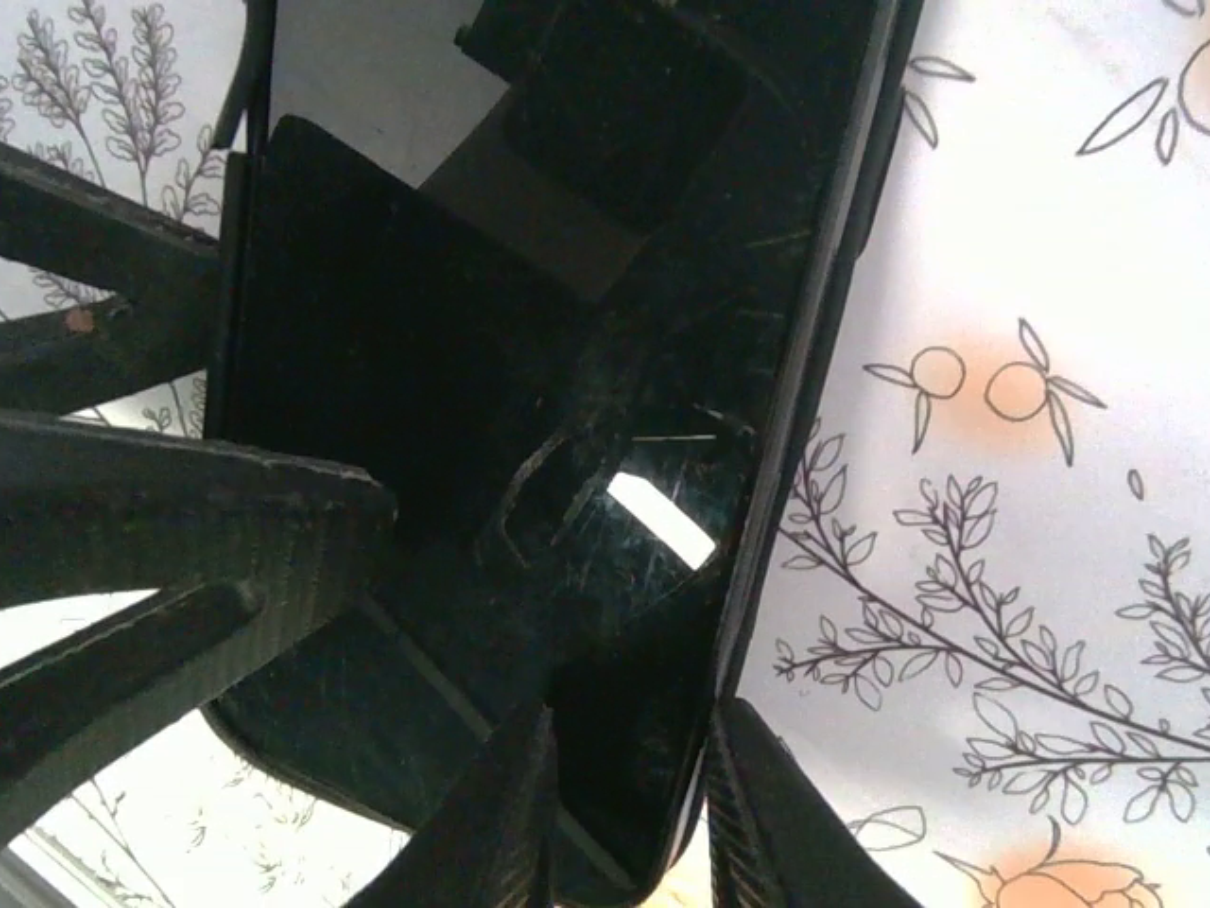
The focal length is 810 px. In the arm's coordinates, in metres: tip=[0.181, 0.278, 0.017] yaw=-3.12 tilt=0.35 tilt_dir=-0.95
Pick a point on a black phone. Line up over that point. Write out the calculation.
Black phone: pixel (553, 184)
Going straight down, the gripper lands at: (644, 744)
Error right in the image ≈ -0.009 m
Error up in the image ≈ 0.064 m
Image right, in the arm's axes = (cos(yaw), sin(yaw)) = (cos(-3.12), sin(-3.12)) = (-1.000, -0.022)
Image up, in the arm's axes = (-sin(yaw), cos(yaw)) = (0.022, -1.000)
Move = error right × image right + error up × image up = -0.009 × (-1.000, -0.022) + 0.064 × (0.022, -1.000) = (0.010, -0.064) m
Goal = tip + move = (0.181, 0.278) + (0.010, -0.064) = (0.191, 0.214) m
Length of the move = √(0.010² + (-0.064)²) = 0.065 m
Lined up before the move (within 0.02 m)? 0.065 ≥ 0.02, so no
